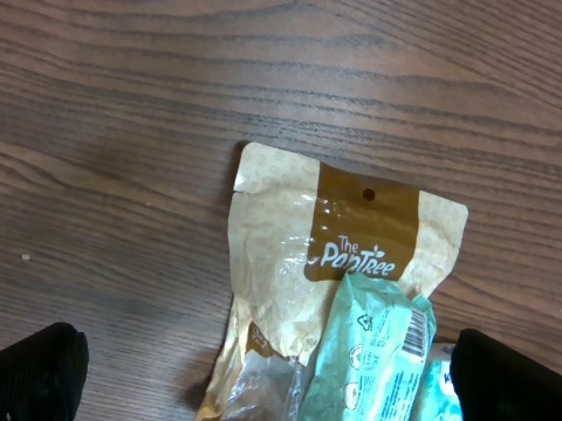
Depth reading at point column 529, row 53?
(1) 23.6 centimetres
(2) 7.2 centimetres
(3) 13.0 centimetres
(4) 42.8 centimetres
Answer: (1)
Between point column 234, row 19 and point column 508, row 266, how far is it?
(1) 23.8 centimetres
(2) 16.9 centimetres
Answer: (1)
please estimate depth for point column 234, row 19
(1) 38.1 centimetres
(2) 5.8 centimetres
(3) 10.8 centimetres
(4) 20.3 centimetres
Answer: (4)
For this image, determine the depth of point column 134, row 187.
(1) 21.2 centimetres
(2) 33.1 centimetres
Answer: (1)
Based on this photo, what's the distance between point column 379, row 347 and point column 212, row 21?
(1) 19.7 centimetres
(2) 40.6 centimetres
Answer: (1)
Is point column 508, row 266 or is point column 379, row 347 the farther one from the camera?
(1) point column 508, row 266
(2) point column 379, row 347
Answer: (1)
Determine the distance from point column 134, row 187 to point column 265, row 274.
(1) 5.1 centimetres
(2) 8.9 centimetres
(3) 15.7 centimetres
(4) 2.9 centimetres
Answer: (2)
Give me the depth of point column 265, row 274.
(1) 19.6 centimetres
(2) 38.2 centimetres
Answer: (1)
